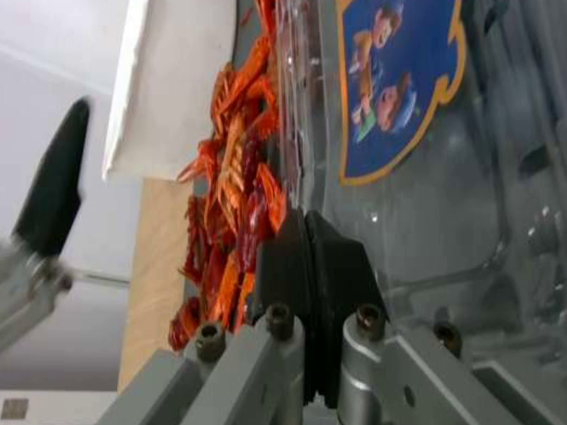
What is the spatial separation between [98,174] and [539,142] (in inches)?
45.86

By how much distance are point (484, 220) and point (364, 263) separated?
0.134 feet

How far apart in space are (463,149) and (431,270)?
0.034 m

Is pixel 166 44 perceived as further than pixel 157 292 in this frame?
No

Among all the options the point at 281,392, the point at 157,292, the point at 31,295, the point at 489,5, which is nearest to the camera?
the point at 281,392

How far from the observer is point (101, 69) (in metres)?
1.008

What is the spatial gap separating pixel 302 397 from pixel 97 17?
3.205 ft

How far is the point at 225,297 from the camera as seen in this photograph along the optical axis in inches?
9.30

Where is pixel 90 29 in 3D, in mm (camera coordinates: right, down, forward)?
(-496, -351, 885)

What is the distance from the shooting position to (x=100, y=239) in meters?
1.040

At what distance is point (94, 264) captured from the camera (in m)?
1.026

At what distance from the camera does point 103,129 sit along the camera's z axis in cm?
109.0

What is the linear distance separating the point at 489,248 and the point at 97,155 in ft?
3.819

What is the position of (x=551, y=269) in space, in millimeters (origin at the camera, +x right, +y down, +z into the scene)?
(72, 12, 96)

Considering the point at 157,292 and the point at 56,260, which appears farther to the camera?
the point at 157,292

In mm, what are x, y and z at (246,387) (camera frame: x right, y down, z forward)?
(-7, 26, 68)

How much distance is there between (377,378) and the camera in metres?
0.084

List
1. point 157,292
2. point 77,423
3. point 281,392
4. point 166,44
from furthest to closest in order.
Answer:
point 77,423 > point 157,292 > point 166,44 > point 281,392

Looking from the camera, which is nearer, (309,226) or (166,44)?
(309,226)

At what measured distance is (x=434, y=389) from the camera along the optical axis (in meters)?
0.068

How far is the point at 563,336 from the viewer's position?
0.092 m

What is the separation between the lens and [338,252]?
0.369 feet

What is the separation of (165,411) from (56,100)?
1171 millimetres
